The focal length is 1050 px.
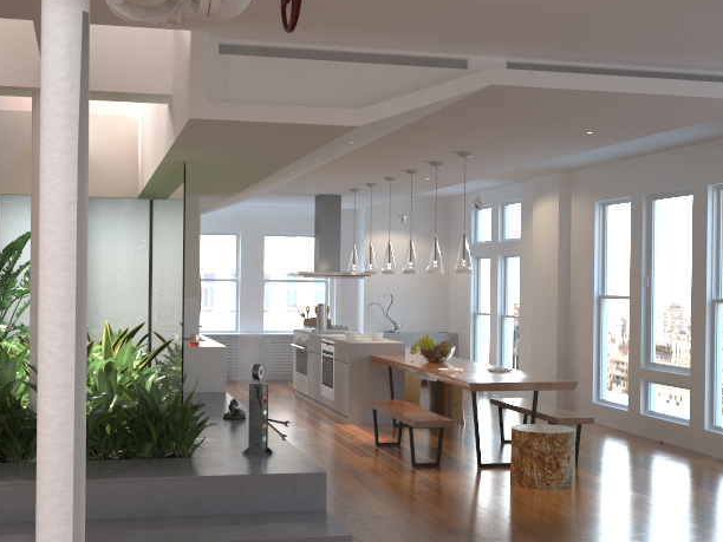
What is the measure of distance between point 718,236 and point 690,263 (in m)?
0.46

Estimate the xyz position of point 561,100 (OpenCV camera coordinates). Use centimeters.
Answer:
(117, -99, 616)

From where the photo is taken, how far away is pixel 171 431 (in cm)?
630

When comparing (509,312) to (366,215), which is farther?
(366,215)

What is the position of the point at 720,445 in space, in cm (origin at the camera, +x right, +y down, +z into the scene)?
(304, 148, 894)

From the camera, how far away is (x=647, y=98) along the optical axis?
19.9ft

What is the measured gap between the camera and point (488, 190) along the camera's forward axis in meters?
14.1

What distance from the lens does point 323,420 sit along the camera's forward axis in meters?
10.9

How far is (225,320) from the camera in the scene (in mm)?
15321

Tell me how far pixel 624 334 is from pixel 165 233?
484 cm

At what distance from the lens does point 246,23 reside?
5096 millimetres

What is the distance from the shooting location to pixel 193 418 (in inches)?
261

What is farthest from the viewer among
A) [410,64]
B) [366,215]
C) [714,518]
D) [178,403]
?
[366,215]

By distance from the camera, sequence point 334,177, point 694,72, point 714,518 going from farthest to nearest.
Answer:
point 334,177 → point 714,518 → point 694,72

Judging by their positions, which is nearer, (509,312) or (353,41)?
(353,41)

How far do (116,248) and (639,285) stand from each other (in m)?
5.19

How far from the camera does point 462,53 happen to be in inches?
226

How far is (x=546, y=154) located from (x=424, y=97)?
10.9 feet

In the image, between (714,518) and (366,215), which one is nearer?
(714,518)

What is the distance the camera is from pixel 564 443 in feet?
24.5

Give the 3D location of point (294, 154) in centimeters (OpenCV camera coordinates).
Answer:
(-43, -75, 669)

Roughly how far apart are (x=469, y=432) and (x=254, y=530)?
16.5 ft

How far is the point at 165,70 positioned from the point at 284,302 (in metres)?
9.38
